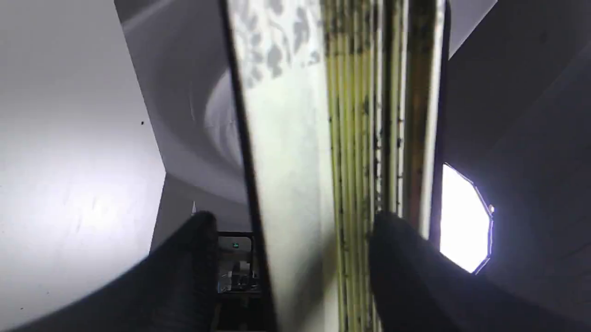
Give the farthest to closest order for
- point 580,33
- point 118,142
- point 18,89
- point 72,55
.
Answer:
1. point 580,33
2. point 118,142
3. point 72,55
4. point 18,89

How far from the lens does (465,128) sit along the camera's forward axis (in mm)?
3610

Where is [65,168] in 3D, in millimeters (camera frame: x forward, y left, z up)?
(334, 179, -21)

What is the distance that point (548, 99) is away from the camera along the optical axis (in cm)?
338.6

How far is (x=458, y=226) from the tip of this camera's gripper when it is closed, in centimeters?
299.5

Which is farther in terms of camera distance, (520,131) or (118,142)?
(520,131)

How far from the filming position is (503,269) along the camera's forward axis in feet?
12.27

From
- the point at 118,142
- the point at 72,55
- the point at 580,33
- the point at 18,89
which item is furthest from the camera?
the point at 580,33

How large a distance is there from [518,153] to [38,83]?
3.88 meters

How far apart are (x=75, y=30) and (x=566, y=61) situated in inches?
150.29

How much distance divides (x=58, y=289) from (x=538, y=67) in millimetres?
3799

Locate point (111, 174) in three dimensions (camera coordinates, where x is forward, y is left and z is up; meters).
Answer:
(0.438, 0.188, -0.034)

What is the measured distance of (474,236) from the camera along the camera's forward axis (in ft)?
9.09

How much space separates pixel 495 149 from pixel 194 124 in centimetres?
288.1

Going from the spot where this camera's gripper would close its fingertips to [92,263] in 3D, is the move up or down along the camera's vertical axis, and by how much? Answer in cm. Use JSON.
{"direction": "down", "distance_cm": 8.8}

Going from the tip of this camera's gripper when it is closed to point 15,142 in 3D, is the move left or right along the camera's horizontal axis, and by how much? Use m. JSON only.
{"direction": "left", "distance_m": 0.175}

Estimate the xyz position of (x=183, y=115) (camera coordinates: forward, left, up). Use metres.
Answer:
(1.628, 0.419, 0.103)

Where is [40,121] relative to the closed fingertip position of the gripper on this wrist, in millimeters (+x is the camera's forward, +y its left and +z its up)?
(170, 176, 44)

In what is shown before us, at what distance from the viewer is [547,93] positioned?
3383mm

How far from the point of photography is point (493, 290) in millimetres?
75

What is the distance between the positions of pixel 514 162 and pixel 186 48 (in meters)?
3.19

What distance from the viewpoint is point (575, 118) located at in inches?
131.57

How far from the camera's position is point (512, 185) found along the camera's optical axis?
3.60 metres

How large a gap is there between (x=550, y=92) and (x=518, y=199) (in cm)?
92.7

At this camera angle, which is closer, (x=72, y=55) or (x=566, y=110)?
(x=72, y=55)

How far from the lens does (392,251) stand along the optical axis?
3.91 inches
